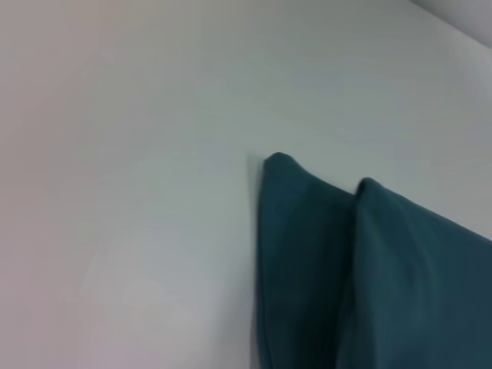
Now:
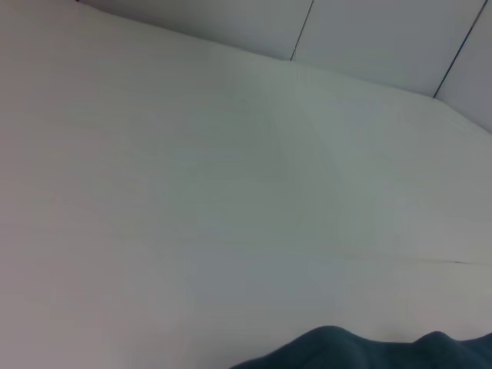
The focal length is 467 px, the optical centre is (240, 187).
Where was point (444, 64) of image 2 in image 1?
out of view
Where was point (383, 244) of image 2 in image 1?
out of view
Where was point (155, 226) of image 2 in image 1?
[440, 177]
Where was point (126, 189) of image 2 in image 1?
[417, 143]
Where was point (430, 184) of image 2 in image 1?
out of view
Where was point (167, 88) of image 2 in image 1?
[421, 61]
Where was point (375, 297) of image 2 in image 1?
out of view
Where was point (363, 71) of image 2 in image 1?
out of view
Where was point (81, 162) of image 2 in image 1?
[386, 113]
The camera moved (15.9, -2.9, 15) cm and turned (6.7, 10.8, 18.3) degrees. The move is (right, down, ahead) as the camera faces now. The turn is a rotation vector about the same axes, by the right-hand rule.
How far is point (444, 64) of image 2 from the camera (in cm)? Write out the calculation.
In image 1: out of view, so can't triangulate
Estimated depth ≈ 103.9 cm
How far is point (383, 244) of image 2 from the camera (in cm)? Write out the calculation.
In image 1: out of view, so can't triangulate
Estimated depth ≈ 41.0 cm
